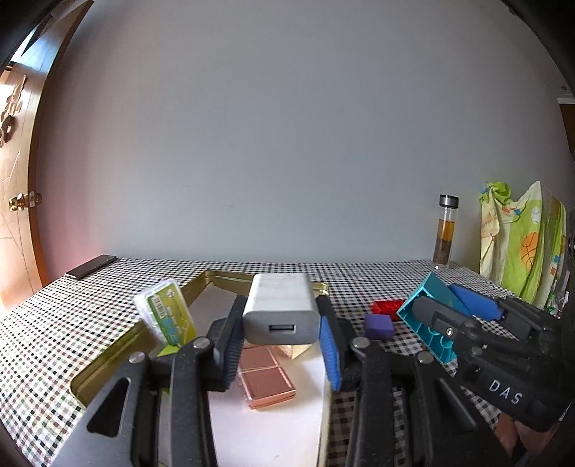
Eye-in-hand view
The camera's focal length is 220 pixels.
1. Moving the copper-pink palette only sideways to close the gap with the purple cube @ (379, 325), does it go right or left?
right
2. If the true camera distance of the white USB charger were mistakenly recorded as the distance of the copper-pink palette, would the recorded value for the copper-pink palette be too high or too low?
too low
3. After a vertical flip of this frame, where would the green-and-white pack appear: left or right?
left
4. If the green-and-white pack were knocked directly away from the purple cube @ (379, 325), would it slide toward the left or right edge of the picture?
left
